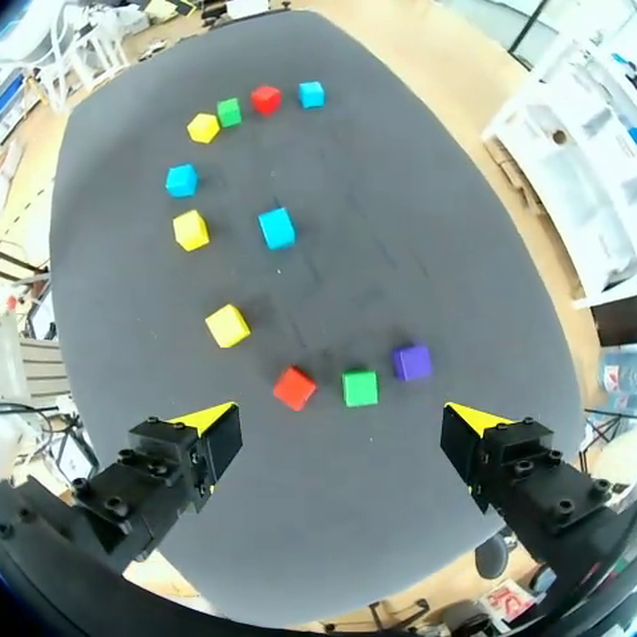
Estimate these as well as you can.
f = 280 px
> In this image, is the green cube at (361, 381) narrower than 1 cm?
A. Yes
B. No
B.
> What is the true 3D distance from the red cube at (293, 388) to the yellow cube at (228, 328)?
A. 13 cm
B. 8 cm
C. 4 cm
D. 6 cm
B.
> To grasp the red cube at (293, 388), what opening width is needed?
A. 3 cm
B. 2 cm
A.
